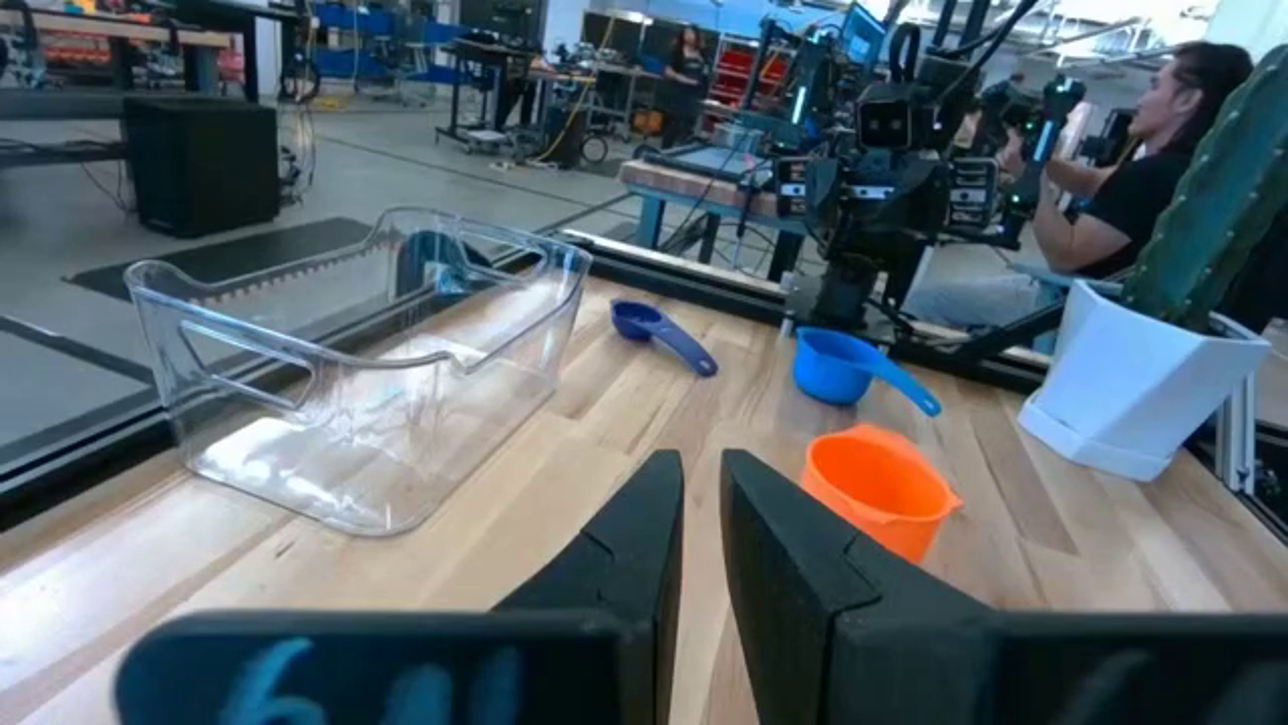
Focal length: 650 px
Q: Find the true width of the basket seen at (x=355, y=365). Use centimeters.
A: 24.8
